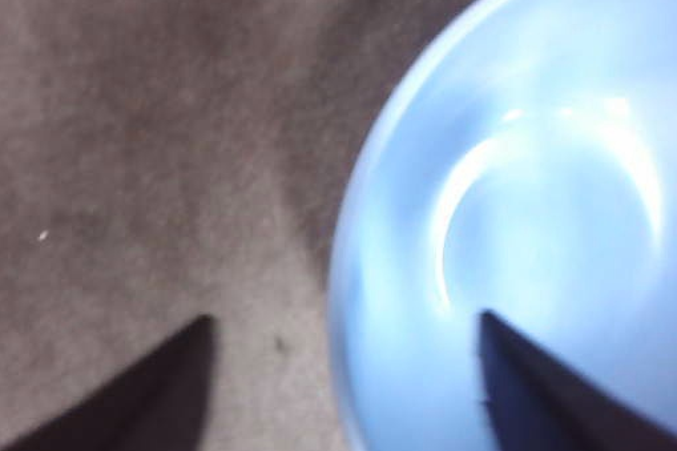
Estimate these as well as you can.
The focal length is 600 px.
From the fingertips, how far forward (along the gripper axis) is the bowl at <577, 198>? About 4.4 centimeters
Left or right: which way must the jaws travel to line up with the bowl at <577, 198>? Right
